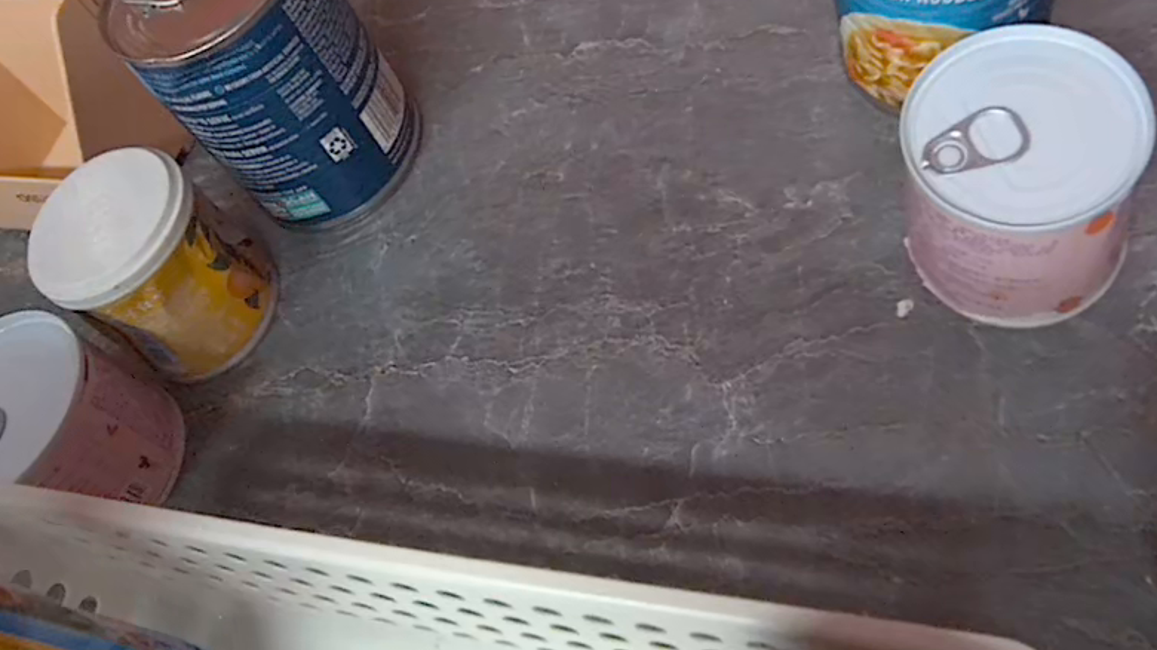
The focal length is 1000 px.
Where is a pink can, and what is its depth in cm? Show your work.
Pixel: (1030, 110)
Endpoints: (910, 176), (1139, 176)
Size in the image = 1139 - 910 = 229 px
True size ≈ 6.7 cm
Depth = focal length · true size / size in the image = 1000 · 6.7 / 229 = 29.3 cm
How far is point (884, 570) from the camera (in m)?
0.320
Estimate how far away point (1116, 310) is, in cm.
34.3
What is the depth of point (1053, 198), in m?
0.302
